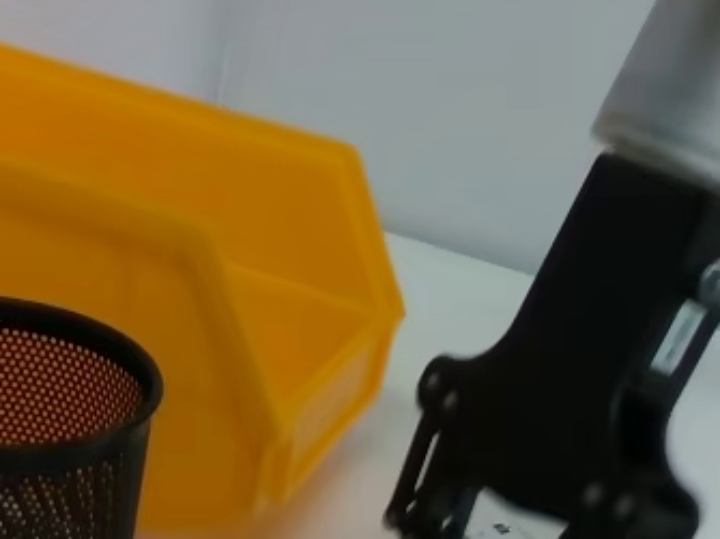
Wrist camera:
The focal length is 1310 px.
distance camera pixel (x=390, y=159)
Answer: 0.84 m
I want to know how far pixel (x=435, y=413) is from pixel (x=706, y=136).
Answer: 0.10 m
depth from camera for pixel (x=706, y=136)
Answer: 0.31 m
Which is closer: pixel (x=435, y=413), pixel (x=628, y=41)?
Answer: pixel (x=435, y=413)
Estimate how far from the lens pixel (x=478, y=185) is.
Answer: 0.83 m
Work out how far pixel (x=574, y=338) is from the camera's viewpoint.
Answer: 0.32 m
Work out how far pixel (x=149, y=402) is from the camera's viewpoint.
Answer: 0.31 m
